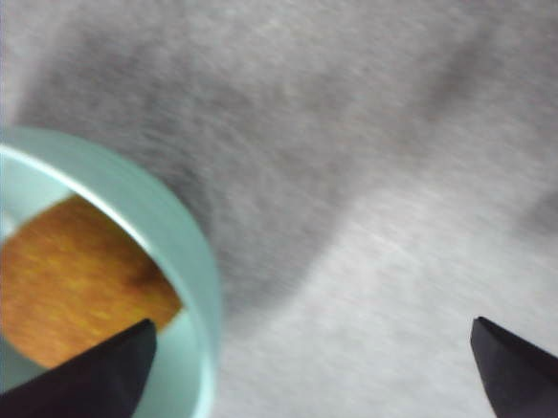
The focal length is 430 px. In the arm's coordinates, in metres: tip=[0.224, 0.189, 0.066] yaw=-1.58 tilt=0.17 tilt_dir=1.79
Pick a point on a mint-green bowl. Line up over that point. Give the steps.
Mint-green bowl: at (47, 165)
Where the gripper would land: (334, 262)
Gap right in the image ~ -0.057 m
Gap up in the image ~ 0.050 m
Image right, in the arm's axes = (cos(yaw), sin(yaw)) = (cos(-1.58), sin(-1.58)) = (-0.009, -1.000)
Image up, in the arm's axes = (-sin(yaw), cos(yaw)) = (1.000, -0.009)
Move = gap right * image right + gap up * image up = -0.057 * (-0.009, -1.000) + 0.050 * (1.000, -0.009) = (0.051, 0.057) m
Goal = tip + move = (0.224, 0.189) + (0.051, 0.057) = (0.275, 0.246) m
Length of the move = sqrt(0.051**2 + 0.057**2) = 0.076 m
Lined up to begin with (within 0.02 m)? 0.076 >= 0.02, so no
